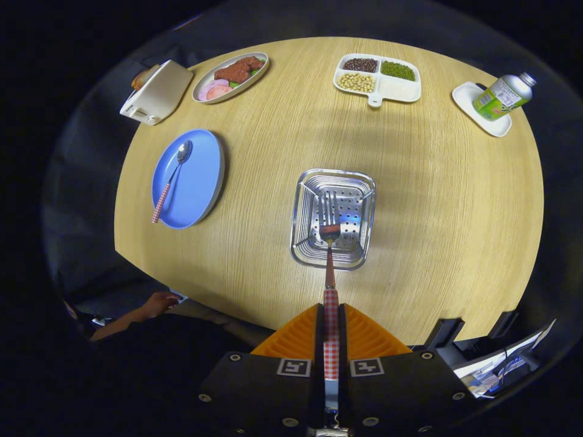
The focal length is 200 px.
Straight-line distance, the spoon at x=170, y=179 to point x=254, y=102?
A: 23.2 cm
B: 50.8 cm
A
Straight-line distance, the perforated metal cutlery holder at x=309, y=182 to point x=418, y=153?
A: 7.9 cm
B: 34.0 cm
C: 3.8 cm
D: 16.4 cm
D
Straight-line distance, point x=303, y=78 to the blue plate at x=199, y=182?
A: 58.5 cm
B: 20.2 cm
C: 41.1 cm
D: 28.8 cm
D
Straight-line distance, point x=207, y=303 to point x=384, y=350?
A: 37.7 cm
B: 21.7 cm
A
